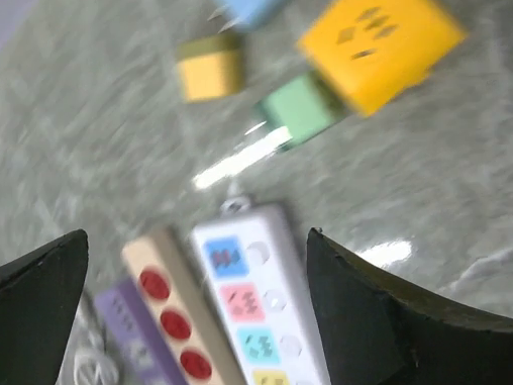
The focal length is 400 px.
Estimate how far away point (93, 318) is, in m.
0.51
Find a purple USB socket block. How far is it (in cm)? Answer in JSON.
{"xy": [121, 306], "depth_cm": 42.8}
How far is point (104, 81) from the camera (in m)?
0.39
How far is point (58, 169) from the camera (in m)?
0.47
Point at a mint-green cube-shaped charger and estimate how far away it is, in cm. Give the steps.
Location: (303, 106)
Edge pixels: (270, 128), (330, 91)
Apparent size = √((330 - 270)² + (128 - 91)²) = 70 px
True size ≈ 4.7 cm
Depth = focal length · true size / apparent size = 400 · 4.7 / 70 = 26.9 cm
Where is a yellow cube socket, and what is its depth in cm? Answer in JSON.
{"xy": [377, 41], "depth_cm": 20.2}
